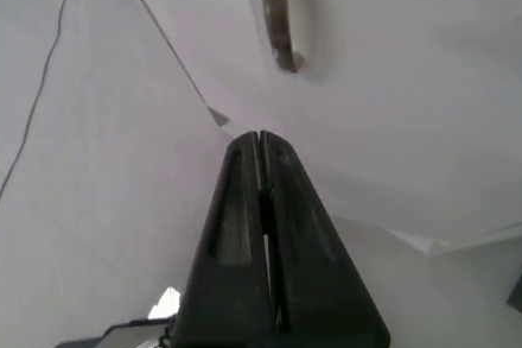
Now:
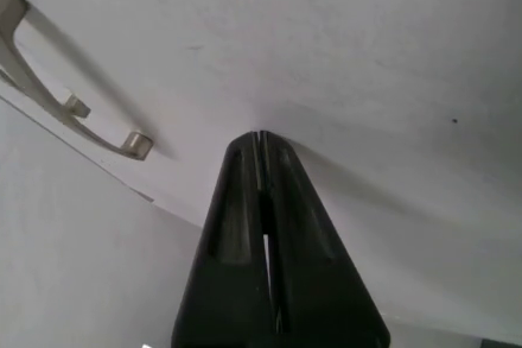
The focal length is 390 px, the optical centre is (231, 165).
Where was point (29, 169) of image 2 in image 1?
[111, 86]
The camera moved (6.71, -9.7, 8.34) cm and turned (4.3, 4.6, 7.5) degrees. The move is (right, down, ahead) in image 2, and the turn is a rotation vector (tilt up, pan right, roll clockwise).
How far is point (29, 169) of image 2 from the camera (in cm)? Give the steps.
In image 1: (111, 86)
Lens distortion: small
With the camera's turn undone = (111, 86) rotated by (-4.3, -4.6, -7.5) degrees = (70, 133)
Parallax in x = 70 - 29 = 41 px
Pixels from centre = 70 - 231 = -161 px
Depth = (focal length × move right - pixels from centre × move ahead) / parallax = (390 × 6.71 - (-161) × 8.34) / 41 = (2616.9 - (-1342.74)) / 41 = 3959.64 / 41 = 96.6 cm
